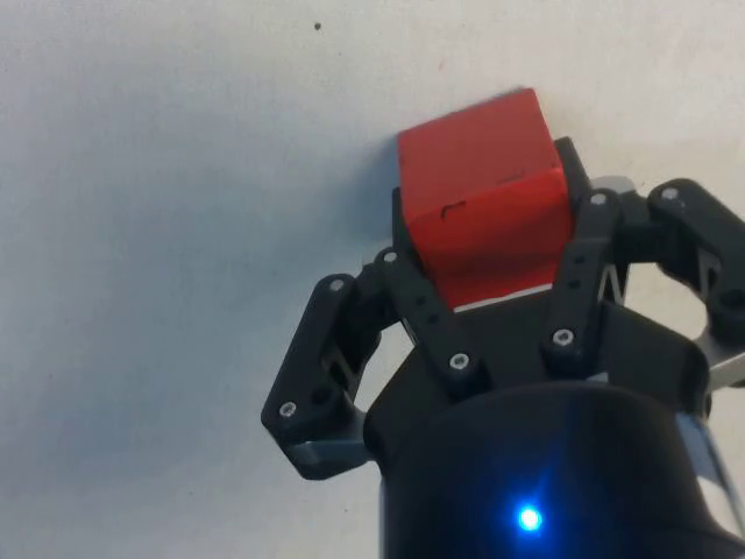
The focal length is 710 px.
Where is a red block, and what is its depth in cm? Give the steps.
Location: (484, 195)
Endpoints: (409, 230), (564, 176)
Size in the image = √((564 - 409)² + (230 - 176)²) = 164 px
Actual size ≈ 4.9 cm
Distance from the camera = focal length × actual size / size in the image = 710 × 4.9 / 164 = 21.2 cm
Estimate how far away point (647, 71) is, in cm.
24.9
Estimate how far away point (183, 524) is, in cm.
41.1
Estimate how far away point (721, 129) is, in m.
0.268
